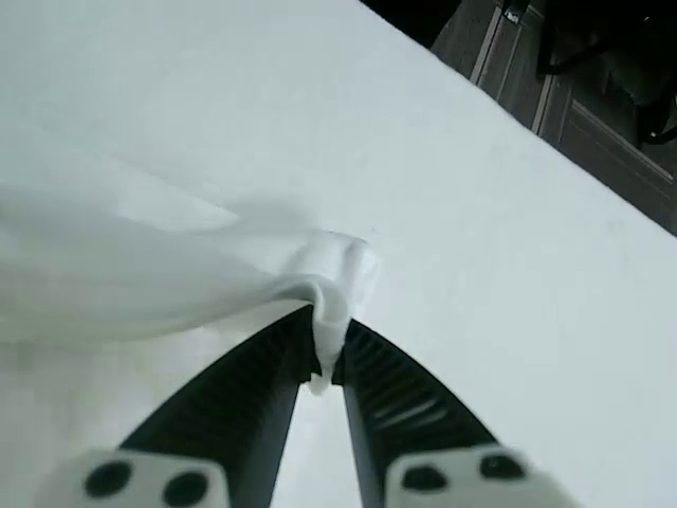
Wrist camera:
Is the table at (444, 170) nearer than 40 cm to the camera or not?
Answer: yes
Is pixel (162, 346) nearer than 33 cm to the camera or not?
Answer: yes
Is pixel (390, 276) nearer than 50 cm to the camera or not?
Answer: yes
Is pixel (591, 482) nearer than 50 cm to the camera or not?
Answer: yes
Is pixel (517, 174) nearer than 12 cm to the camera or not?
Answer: no
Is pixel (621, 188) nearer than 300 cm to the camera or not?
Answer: yes
